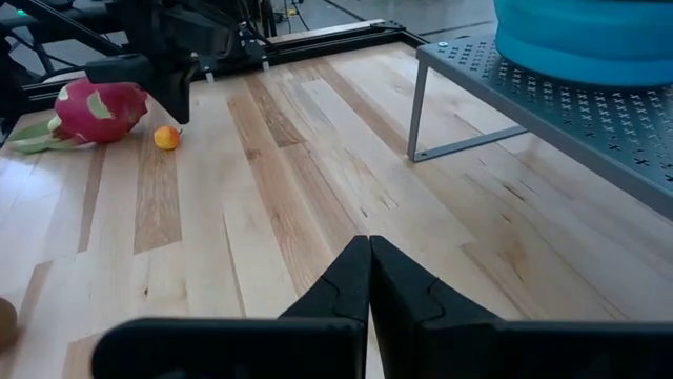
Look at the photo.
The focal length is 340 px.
Determine the distance from the fruit at (166, 137) to point (192, 146). I need it in centimeters.
Answer: 3.5 cm
Work out how much farther point (410, 51) lies from the camera than the fruit at (166, 137) does. I need it in centimeters.
Answer: 26.5 cm
Which of these two is further from the camera: point (341, 50), point (192, 146)?
Answer: point (341, 50)
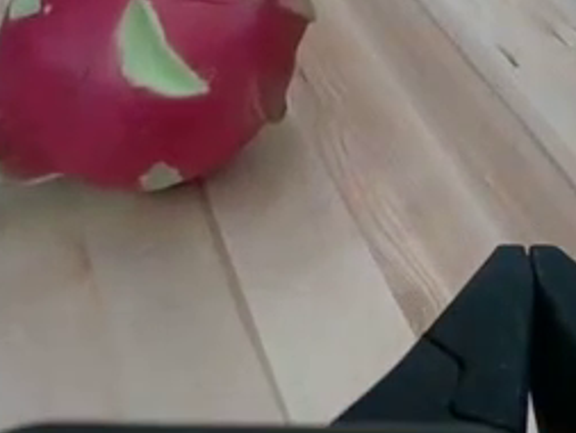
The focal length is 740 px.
Determine the distance from the dragon fruit at (142, 58) to point (219, 30). I need it in centimeters.
Answer: 2.4 cm
Which of these two is further from the camera: point (513, 322), the dragon fruit at (142, 58)?
Answer: the dragon fruit at (142, 58)
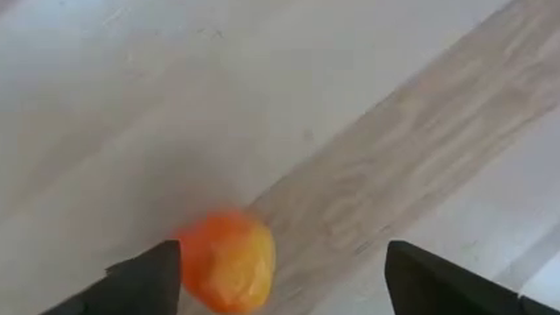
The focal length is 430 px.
Determine the distance from the small orange fruit at (227, 261) to point (149, 228). I need it in centimeters.
Answer: 3.4 cm
Which of these two is further from the camera: point (522, 235), point (156, 111)?
Answer: point (522, 235)
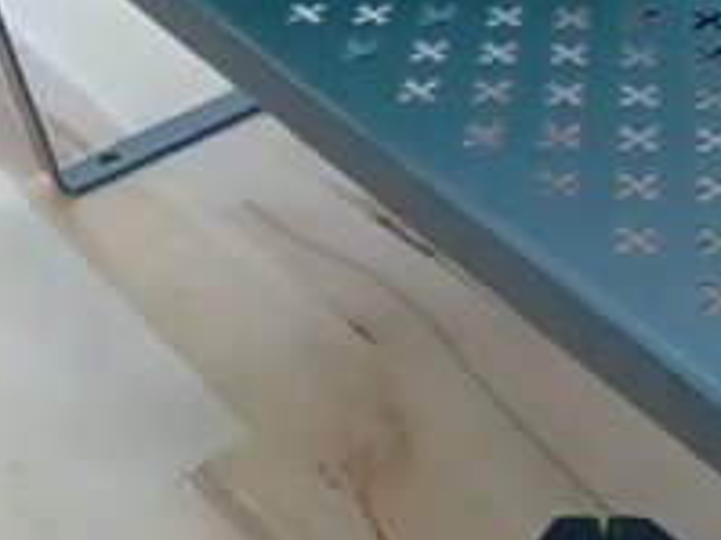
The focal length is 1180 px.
Determine the distance from point (266, 172) to the perforated grey metal stand at (567, 34). I need it in centimeters.
Answer: 22.3 cm
